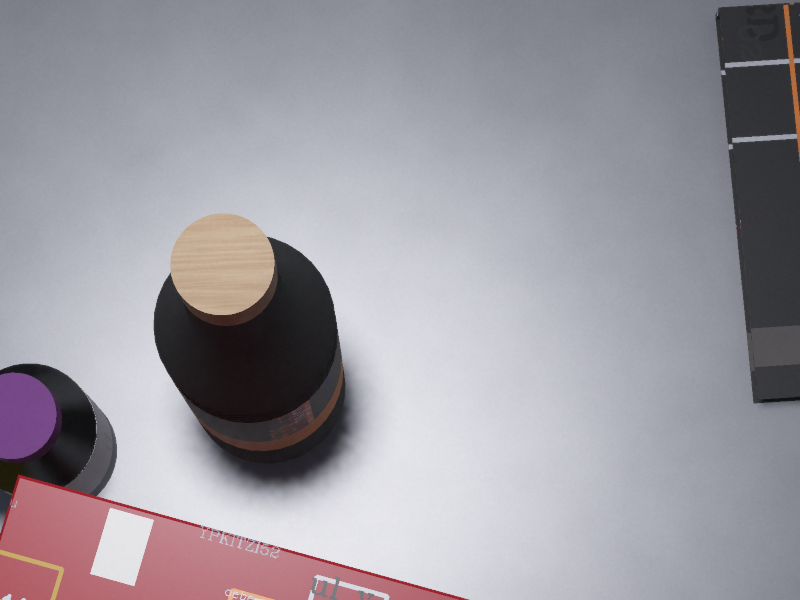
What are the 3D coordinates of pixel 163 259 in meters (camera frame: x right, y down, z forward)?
(-0.093, -0.016, 0.869)

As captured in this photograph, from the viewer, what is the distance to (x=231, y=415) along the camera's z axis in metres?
0.73

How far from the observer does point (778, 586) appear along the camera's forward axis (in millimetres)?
845

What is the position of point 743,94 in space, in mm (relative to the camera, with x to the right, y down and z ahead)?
(136, -81, 871)

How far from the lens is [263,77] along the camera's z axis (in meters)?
0.88

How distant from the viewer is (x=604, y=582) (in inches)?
33.27

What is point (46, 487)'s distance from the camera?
0.57 meters

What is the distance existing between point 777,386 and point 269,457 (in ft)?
0.65

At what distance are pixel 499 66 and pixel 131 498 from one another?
22.6cm

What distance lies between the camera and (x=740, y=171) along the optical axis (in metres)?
0.86

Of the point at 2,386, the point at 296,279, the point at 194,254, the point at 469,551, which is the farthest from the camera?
the point at 469,551

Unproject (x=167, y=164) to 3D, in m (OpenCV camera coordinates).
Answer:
(-0.093, -0.054, 0.877)

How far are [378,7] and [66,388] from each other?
0.703ft

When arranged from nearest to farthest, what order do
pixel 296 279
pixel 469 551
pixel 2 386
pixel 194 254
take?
pixel 194 254 < pixel 296 279 < pixel 2 386 < pixel 469 551

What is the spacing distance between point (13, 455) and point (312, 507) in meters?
0.14

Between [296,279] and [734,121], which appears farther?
[734,121]

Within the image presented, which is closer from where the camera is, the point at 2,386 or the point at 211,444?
the point at 2,386

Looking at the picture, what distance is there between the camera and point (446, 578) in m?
0.84

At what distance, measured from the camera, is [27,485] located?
56.7 cm

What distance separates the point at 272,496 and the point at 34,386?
0.423 feet

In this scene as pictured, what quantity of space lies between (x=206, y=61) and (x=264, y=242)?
26.6cm

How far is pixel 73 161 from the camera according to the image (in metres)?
0.88
